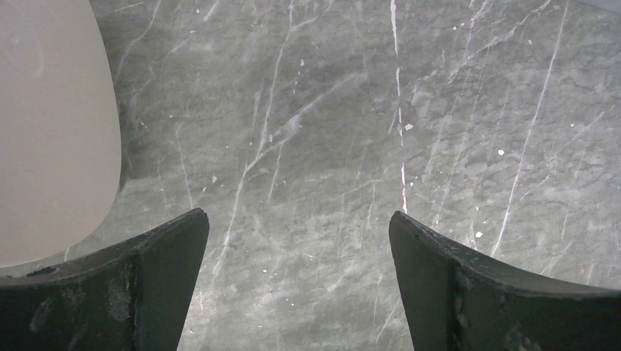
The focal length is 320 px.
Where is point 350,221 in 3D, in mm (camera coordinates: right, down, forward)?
(42, 46, 324)

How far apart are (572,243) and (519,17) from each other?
10.46 inches

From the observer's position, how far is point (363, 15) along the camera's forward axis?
326mm

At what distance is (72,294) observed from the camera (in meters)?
0.064

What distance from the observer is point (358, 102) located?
1.067ft

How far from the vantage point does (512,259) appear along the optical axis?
1.151 ft

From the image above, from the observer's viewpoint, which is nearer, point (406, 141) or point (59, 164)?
point (59, 164)

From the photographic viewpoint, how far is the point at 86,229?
0.197 m

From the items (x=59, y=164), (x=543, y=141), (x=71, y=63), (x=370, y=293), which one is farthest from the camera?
(x=543, y=141)

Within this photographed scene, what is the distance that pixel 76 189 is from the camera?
19.3 centimetres

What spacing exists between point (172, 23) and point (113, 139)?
12.6cm

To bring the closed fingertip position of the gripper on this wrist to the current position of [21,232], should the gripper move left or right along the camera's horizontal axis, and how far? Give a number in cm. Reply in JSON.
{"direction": "left", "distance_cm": 12.5}

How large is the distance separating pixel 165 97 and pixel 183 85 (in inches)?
0.80

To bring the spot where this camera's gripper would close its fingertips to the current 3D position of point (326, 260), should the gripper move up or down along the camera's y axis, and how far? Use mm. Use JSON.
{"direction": "down", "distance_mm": 67}

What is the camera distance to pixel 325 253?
32.0 cm

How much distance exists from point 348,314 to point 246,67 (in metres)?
0.270

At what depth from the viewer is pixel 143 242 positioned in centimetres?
9.9

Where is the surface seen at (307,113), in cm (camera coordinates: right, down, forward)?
(-0.2, -6.4, 31.8)

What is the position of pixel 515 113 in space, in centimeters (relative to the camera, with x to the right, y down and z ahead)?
(23.1, -7.2, 35.2)

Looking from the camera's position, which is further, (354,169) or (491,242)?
(491,242)

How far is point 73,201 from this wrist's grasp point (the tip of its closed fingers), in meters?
0.141

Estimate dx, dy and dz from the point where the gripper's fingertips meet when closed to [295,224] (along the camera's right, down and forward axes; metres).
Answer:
(-0.008, 0.030, 0.166)

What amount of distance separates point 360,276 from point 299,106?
0.184 m

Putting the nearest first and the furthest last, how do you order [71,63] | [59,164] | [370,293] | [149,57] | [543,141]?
[59,164]
[71,63]
[149,57]
[370,293]
[543,141]

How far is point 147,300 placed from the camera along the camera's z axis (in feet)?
0.308

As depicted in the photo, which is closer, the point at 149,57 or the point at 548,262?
the point at 149,57

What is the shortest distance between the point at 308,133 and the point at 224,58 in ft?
0.357
